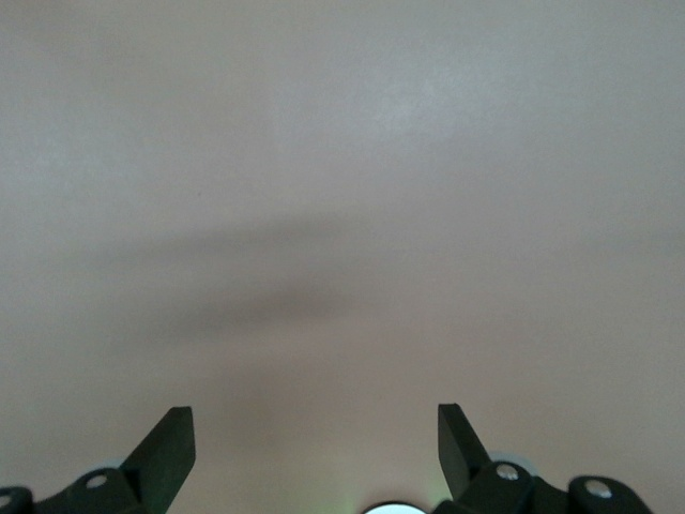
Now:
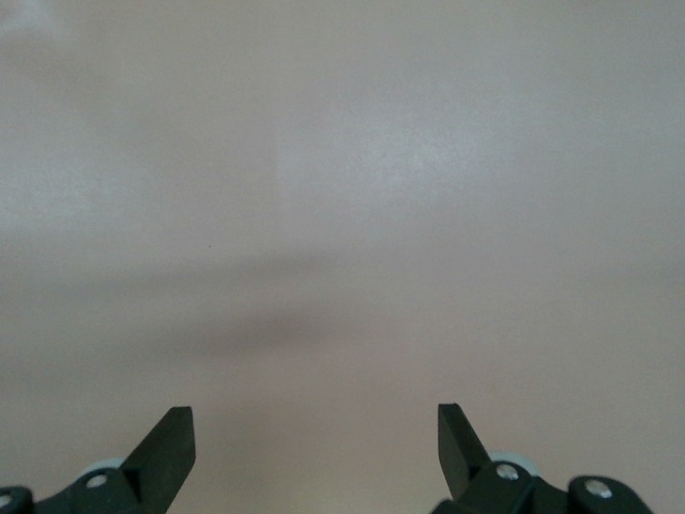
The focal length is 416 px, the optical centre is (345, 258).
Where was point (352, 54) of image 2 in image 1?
out of view
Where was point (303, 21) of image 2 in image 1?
out of view
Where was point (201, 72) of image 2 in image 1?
out of view
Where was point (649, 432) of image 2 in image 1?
out of view
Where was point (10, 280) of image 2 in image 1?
out of view
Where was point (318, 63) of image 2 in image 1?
out of view
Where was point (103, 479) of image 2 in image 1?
on the gripper
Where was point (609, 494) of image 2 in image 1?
on the gripper
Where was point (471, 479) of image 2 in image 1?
on the gripper
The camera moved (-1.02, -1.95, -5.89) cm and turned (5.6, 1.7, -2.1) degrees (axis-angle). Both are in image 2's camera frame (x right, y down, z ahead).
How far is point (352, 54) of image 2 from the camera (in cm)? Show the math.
Match in image 1: out of view, so can't triangulate
Depth by eye ≈ 57.8 cm
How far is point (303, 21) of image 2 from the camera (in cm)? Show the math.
Match in image 1: out of view, so can't triangulate
Depth by eye ≈ 57.2 cm
